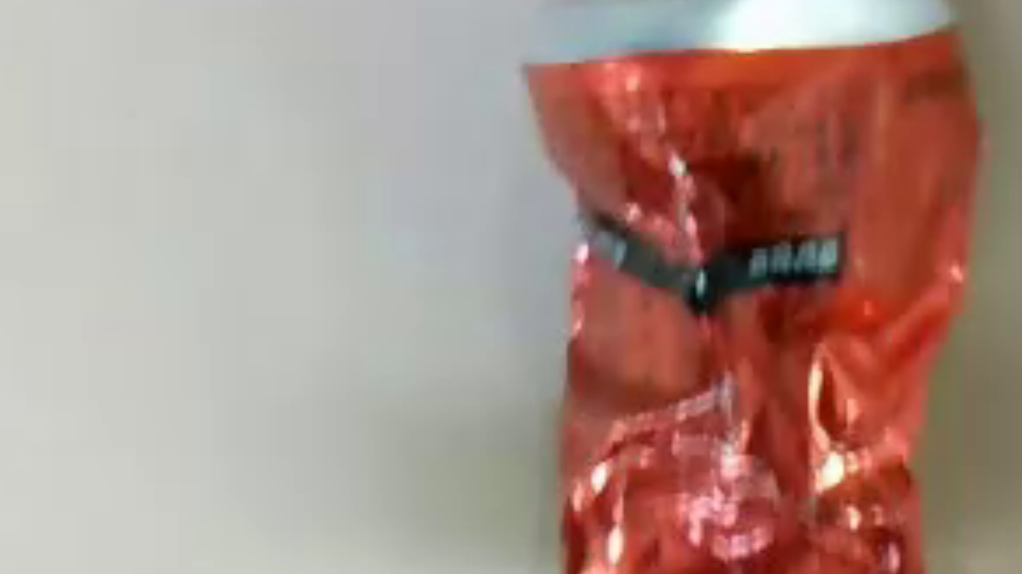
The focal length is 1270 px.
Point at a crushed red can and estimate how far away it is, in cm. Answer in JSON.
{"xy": [761, 131], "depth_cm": 12.5}
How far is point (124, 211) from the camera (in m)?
0.183
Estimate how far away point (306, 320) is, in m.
0.187
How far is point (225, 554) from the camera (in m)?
0.202
